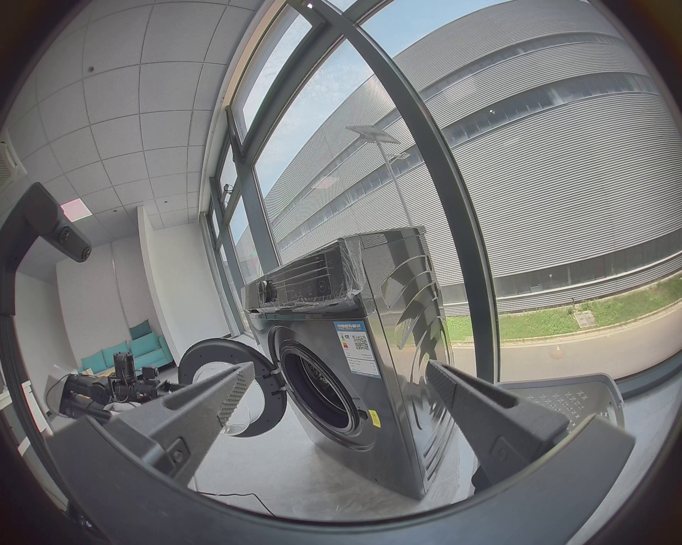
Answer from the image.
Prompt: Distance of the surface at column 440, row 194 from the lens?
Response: Depth: 20.1 in.

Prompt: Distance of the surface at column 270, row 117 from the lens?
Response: Depth: 47.1 in.

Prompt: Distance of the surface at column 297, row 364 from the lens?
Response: Depth: 24.2 in.

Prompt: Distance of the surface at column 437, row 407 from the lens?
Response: Depth: 16.9 in.

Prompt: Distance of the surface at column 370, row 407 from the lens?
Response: Depth: 13.3 in.

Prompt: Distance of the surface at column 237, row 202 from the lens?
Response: Depth: 95.0 in.

